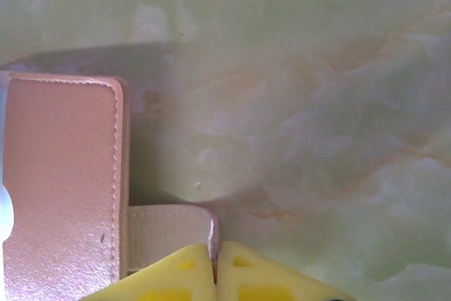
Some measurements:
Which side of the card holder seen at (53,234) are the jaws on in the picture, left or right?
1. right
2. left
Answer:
1.
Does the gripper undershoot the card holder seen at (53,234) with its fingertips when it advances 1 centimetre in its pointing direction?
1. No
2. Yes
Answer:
2.
